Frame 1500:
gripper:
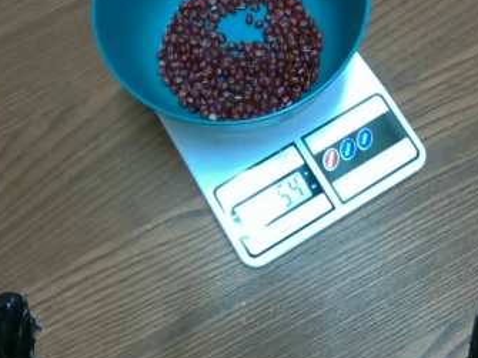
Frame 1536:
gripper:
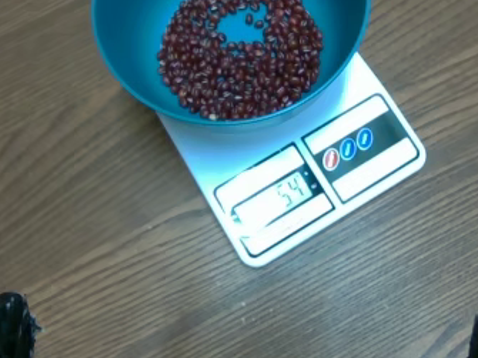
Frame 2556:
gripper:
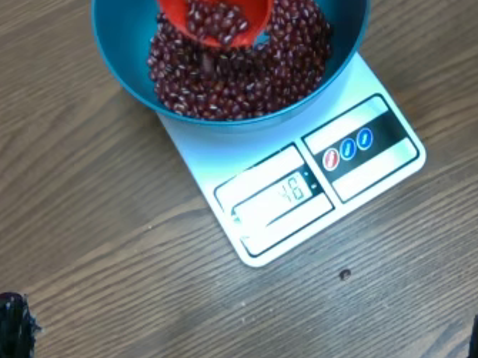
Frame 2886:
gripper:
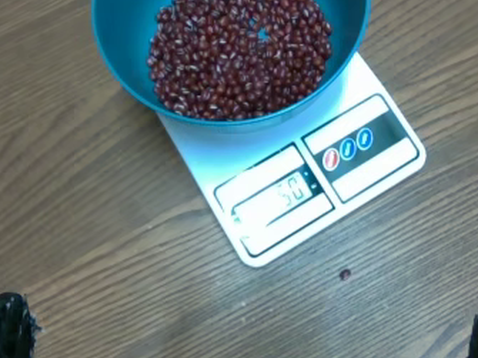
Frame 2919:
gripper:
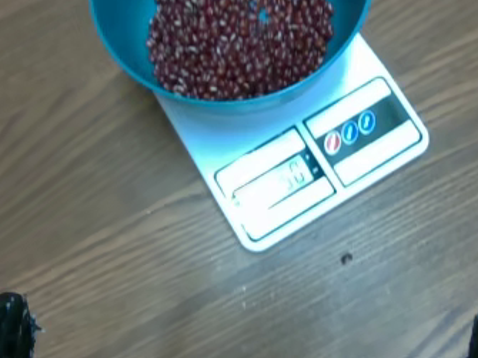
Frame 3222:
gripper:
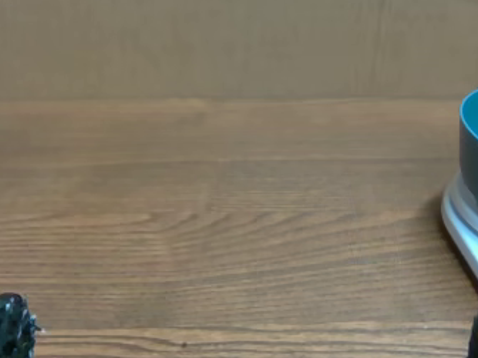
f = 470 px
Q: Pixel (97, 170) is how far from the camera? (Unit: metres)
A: About 0.466m.
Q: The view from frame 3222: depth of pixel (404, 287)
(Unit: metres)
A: Somewhere near 0.326m.
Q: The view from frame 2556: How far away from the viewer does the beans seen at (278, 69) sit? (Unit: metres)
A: Close to 0.311m.
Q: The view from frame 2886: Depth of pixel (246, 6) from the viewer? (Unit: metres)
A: Around 0.327m.
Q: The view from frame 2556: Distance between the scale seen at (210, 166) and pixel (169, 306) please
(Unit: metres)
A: Close to 0.102m.
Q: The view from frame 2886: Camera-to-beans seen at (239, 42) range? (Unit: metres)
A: About 0.318m.
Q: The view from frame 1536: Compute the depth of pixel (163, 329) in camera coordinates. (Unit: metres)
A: I'd estimate 0.328m.
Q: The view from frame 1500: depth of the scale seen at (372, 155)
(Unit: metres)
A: I'd estimate 0.325m.
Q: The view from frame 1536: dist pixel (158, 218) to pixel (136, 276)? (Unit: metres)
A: Straight line: 0.043m.
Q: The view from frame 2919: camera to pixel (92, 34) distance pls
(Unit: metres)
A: It's about 0.382m away.
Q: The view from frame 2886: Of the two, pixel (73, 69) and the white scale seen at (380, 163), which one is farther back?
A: Pixel (73, 69) sits farther back.
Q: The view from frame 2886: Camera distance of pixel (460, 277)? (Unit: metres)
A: It's 0.316m away.
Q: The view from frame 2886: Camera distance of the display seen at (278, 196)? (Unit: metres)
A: Maybe 0.324m.
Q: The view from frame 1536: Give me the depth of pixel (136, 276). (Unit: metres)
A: Approximately 0.338m.
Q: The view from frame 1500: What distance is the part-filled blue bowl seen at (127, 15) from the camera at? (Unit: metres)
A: Estimated at 0.307m.
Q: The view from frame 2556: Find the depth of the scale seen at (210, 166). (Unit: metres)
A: That's 0.331m.
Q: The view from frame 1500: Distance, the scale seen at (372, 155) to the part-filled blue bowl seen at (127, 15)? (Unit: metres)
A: Best guess: 0.194m.
